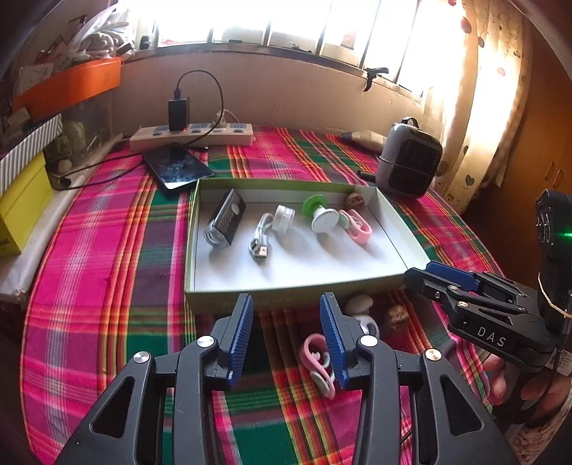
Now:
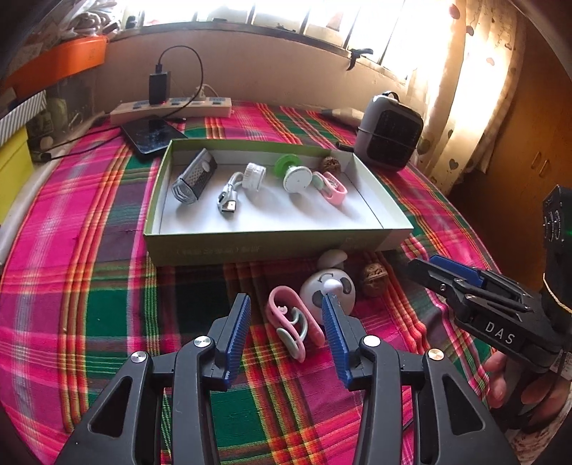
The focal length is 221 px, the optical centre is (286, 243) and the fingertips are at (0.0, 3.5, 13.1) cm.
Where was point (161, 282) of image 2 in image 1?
[201, 329]
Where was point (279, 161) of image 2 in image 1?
[307, 202]
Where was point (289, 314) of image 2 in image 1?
[321, 359]
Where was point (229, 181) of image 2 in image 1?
[259, 224]
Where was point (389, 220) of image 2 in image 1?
[411, 257]
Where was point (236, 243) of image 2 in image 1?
[272, 295]
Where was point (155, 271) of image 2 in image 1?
[194, 318]
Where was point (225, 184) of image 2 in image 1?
[255, 227]
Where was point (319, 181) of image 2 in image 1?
[344, 220]
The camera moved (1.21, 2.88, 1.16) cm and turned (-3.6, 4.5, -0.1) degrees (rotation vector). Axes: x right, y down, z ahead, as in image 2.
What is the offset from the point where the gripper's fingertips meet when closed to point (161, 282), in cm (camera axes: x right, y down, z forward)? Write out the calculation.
Match in image 1: (201, 329)
Lens distortion: too large to triangulate
Depth by eye ≈ 14.1 cm
Right of the camera ≈ -9.1 cm
Down from the camera ≈ 2.9 cm
Offset = (right, down, depth) − fingertips = (-9.1, 2.9, 14.1) − (0.0, 3.5, 13.1) = (-9.1, -0.6, 1.0) cm
If I closed now, would that point be between the fingertips? no
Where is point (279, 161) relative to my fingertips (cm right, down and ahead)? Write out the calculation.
Match in image 1: (307, 202)
Lens distortion: too large to triangulate
Depth by eye ≈ 23.5 cm
Right of the camera ≈ -0.8 cm
Down from the camera ≈ -9.1 cm
Offset = (right, down, depth) − fingertips = (-0.8, -9.1, 23.5) − (0.0, 3.5, 13.1) = (-0.8, -12.6, 10.4) cm
If I closed now, would that point be between the fingertips? no
